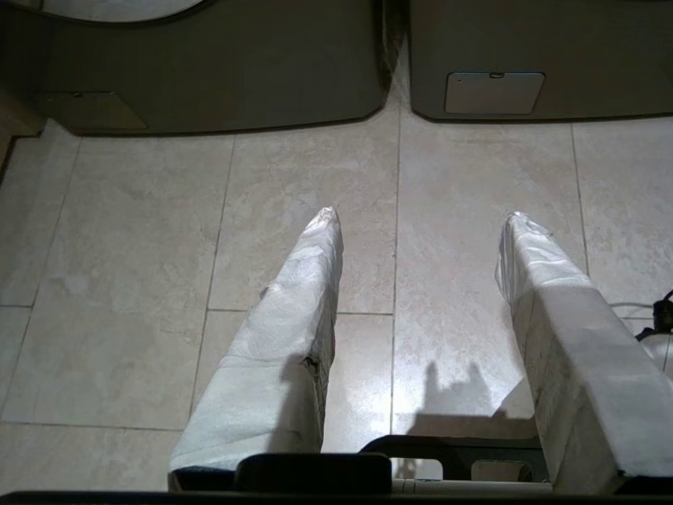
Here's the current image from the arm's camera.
Work out which of pixel <92, 248> and pixel <78, 447> is closer to the camera. Answer in a sentence. It's pixel <78, 447>.
What's the 3D distance pixel <259, 61> to pixel <167, 146>? Tell me briefly. ~33.4 cm
what is distance of pixel <120, 398> to the camera
Answer in a sentence. It's roughly 83.6 cm from the lens.
Give the depth of pixel <167, 146> relative to the camera. Tell me briefly. Around 99.3 cm.
